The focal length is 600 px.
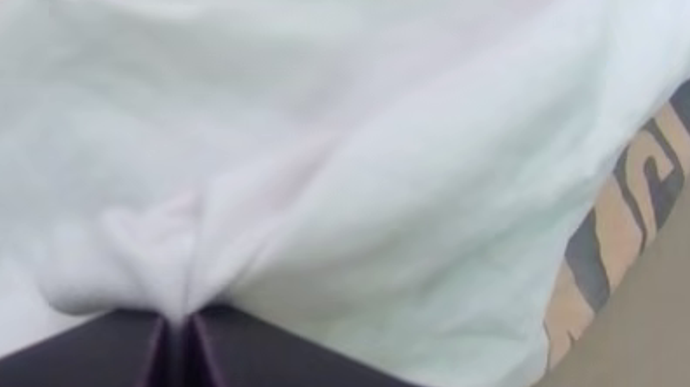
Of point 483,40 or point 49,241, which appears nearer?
point 49,241

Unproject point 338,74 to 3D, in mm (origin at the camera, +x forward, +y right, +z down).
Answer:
(187, -1, -37)

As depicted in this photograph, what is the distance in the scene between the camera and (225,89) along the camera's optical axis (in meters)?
0.17

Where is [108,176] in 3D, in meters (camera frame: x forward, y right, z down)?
(0.150, -0.062, -0.004)

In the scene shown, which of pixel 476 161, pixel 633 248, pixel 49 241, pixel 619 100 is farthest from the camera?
pixel 633 248

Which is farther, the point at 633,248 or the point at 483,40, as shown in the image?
the point at 633,248

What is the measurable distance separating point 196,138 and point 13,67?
54mm

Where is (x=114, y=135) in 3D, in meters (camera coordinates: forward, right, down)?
(0.152, -0.061, -0.016)

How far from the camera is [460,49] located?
21.1cm

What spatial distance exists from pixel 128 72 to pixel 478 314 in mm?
133

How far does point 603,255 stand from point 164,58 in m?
0.21

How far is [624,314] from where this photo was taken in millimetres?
290

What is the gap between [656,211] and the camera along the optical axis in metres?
0.27

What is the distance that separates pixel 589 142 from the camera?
20.4cm

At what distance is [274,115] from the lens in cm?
17.3

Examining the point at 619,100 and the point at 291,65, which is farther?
the point at 619,100

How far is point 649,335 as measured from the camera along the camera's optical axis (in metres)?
0.30

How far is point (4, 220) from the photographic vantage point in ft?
0.44

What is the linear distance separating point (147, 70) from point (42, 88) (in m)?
0.03

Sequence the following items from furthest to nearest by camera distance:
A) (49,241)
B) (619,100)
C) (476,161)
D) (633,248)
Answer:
1. (633,248)
2. (619,100)
3. (476,161)
4. (49,241)

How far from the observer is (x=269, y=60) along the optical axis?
175 mm

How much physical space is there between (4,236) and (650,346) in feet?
1.07
